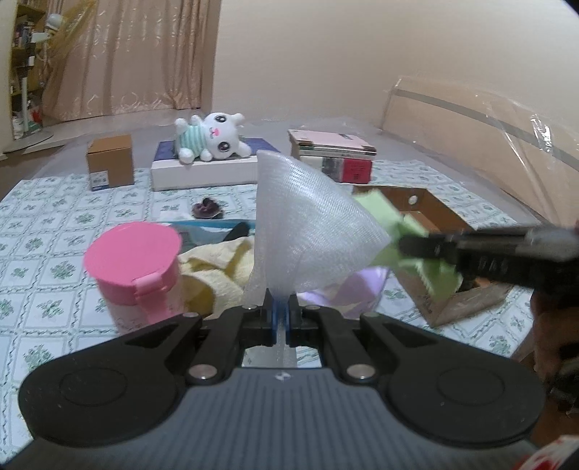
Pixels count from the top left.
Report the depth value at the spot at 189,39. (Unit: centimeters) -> Looks like 156.7 cm.
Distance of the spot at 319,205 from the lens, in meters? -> About 0.135 m from the camera.
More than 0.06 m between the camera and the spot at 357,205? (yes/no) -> Yes
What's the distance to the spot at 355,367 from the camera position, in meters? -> It's roughly 0.060 m from the lens.
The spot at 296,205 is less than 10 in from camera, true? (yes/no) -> Yes
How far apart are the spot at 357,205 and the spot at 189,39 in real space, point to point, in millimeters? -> My estimate is 2130 mm.
